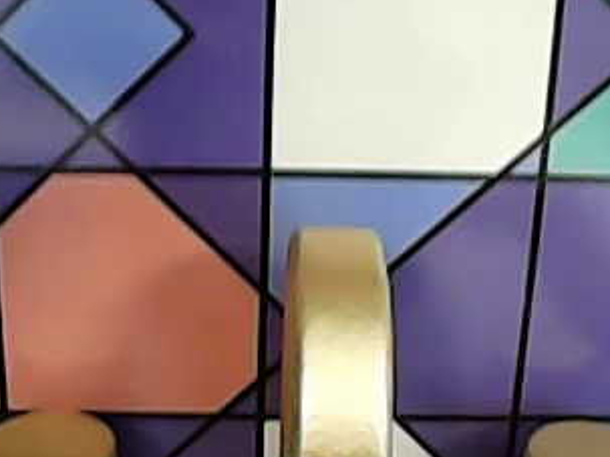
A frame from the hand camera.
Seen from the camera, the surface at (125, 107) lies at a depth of 27.2 cm.
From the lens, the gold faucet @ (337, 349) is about 21.8 cm away.
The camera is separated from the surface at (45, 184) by 27.8 cm.
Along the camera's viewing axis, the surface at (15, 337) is 29.2 cm out.
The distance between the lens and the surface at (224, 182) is 27.8 cm.
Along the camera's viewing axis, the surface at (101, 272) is 28.5 cm out.
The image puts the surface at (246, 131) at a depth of 27.4 cm.
